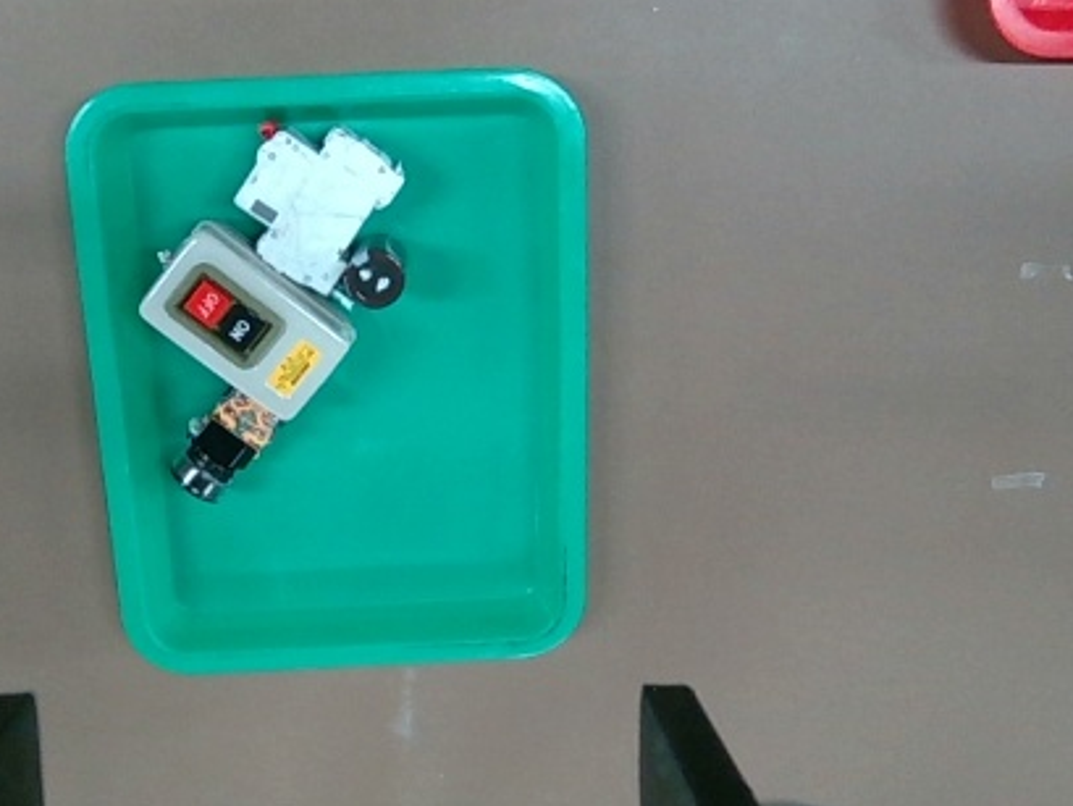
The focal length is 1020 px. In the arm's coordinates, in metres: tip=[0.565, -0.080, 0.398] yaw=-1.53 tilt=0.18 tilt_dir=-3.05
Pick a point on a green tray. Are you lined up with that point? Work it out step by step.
Green tray: pixel (410, 521)
Going straight down, the gripper lands at: (380, 257)
Offset right in the image: about 0.012 m
Offset up in the image: about -0.167 m
Image right, in the arm's axes = (cos(yaw), sin(yaw)) = (cos(-1.53), sin(-1.53)) = (0.041, -0.999)
Image up, in the arm's axes = (-sin(yaw), cos(yaw)) = (0.999, 0.041)
Move = offset right * image right + offset up * image up = 0.012 * (0.041, -0.999) + (-0.167) * (0.999, 0.041) = (-0.166, -0.019) m
New position = tip + move = (0.565, -0.080) + (-0.166, -0.019) = (0.399, -0.099) m
Distance to move = sqrt((-0.166)^2 + (-0.019)^2) = 0.167 m
Lined up (within 0.02 m)? 0.167 >= 0.02, so no
